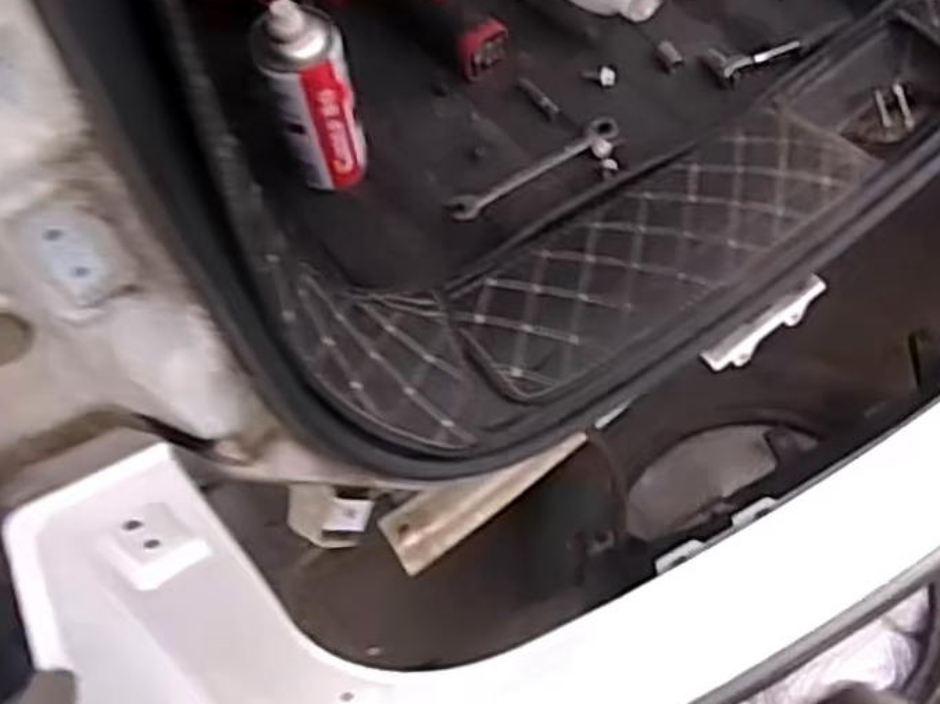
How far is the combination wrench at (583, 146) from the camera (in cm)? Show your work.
Edge pixels: (456, 220), (618, 130)
True span across the line of sight: about 16.0 cm
Apparent span = sqrt((618 - 456)^2 + (220 - 130)^2) = 185 px
Focal length: about 1000 px
Distance from the camera = focal length * true span / apparent span = 1000 * 16.0 / 185 = 86.5 cm
